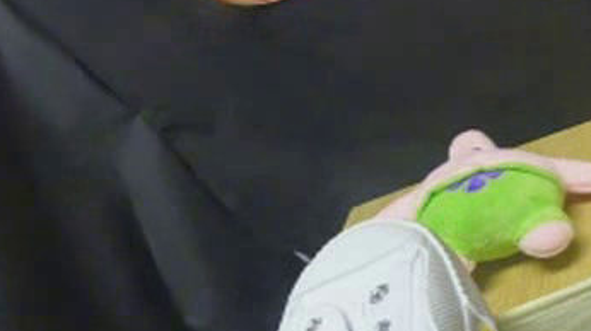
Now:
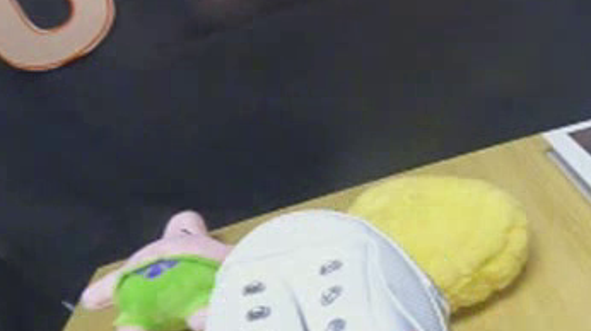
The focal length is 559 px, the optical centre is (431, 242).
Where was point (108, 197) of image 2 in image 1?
[351, 135]
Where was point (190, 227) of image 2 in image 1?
[480, 145]
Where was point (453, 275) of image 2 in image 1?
out of view
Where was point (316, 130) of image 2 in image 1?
out of view
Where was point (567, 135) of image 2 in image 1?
out of view
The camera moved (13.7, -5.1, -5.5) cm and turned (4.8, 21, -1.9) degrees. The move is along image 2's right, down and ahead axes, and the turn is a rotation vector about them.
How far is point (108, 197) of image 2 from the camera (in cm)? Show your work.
In image 1: (351, 135)
Lens distortion: too large to triangulate
Depth by eye ≈ 79.7 cm
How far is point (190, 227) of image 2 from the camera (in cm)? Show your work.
In image 1: (480, 145)
Lens distortion: too large to triangulate
Depth by eye ≈ 63.0 cm
